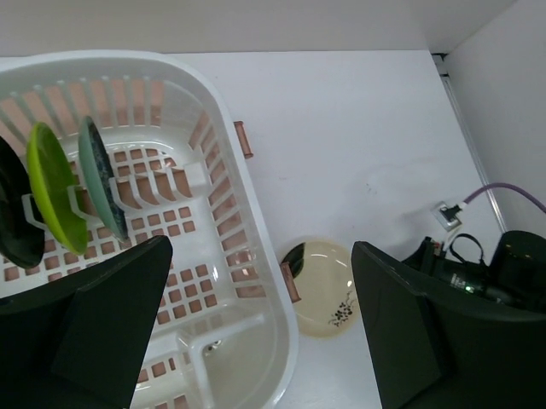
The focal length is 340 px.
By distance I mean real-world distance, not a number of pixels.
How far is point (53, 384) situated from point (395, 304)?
3.48 inches

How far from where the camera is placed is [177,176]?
0.458 meters

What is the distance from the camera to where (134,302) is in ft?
0.376

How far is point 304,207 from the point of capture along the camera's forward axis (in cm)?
56.3

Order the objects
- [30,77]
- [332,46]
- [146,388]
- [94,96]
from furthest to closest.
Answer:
[332,46]
[146,388]
[94,96]
[30,77]

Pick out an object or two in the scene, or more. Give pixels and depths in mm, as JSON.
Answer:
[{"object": "dividers", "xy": [162, 183], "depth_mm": 458}]

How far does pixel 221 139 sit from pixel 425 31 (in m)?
0.563

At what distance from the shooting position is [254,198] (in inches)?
14.11

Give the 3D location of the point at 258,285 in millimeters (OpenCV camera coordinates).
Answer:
(-16, 88, 380)

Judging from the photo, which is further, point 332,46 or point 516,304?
point 332,46

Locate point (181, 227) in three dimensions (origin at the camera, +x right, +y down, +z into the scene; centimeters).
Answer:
(-13.1, 2.9, 47.7)

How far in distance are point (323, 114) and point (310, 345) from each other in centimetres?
40.2

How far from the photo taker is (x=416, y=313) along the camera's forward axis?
3.22 inches

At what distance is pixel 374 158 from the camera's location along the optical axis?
637 millimetres

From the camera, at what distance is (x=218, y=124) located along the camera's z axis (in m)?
0.384

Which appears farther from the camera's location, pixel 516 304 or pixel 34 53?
pixel 34 53

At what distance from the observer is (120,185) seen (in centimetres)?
43.8

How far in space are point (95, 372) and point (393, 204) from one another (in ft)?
1.979
